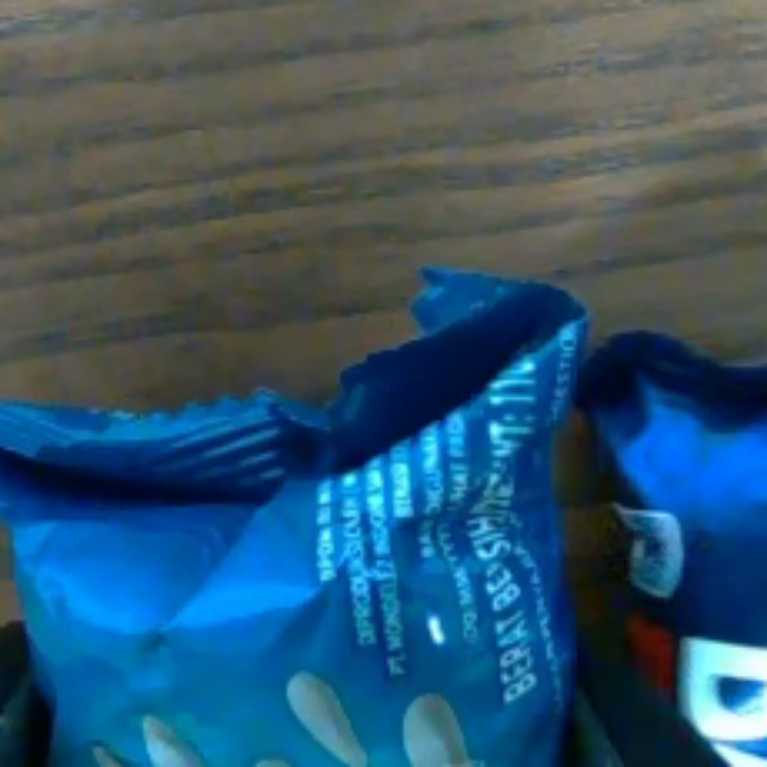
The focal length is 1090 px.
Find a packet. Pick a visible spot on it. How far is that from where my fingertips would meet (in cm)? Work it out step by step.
Where the fingertips would meet: pixel (280, 684), depth ~ 9.5 cm
Packet: pixel (295, 555), depth ~ 7.4 cm
Forward = object depth - fingertip depth = 7.4 - 9.5 = -2.1 cm
Right of the fingertips ~ 0.1 cm
Down from the fingertips ~ -1.6 cm
Total distance = sqrt(forward**2 + right**2 + down**2) = sqrt((-2.1)**2 + 0.1**2 + (-1.6)**2) = 2.6 cm
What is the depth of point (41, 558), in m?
0.08
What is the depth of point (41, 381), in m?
0.11
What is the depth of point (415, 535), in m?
0.07
